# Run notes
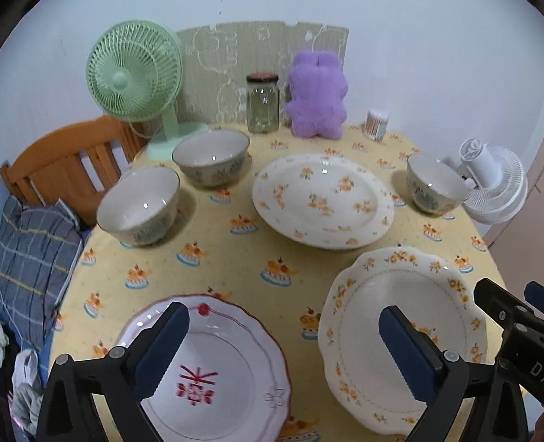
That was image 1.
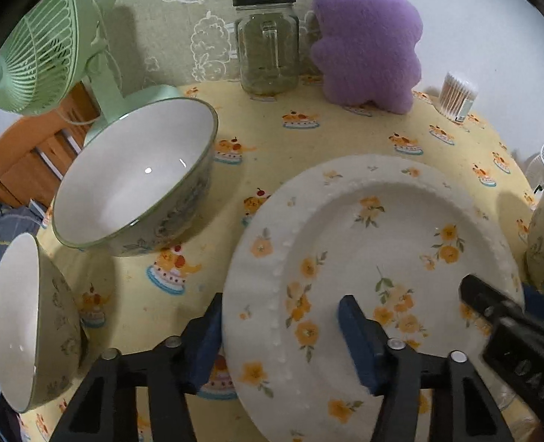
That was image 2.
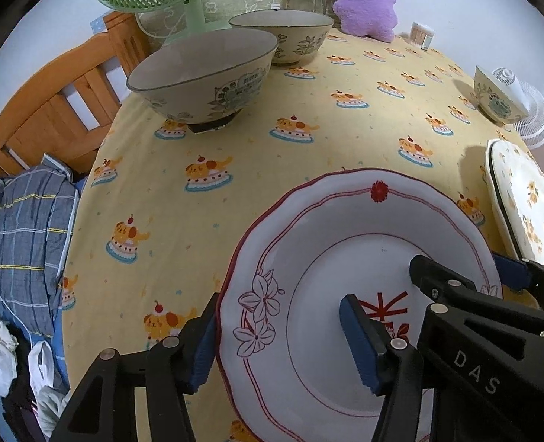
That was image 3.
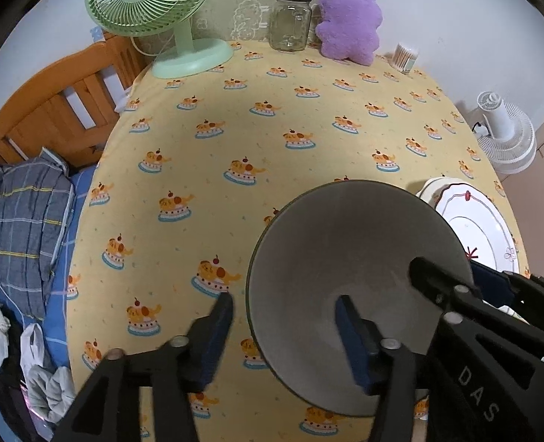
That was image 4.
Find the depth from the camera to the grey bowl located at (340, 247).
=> 13.5 centimetres
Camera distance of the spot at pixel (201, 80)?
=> 32.7 centimetres
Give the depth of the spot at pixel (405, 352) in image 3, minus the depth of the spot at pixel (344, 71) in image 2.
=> -14.8 centimetres
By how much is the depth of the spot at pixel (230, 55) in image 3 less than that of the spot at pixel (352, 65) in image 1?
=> 27.8 centimetres
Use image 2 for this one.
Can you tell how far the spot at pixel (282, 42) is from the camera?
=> 19.7 centimetres
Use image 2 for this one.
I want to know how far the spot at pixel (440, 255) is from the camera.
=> 12.9 centimetres
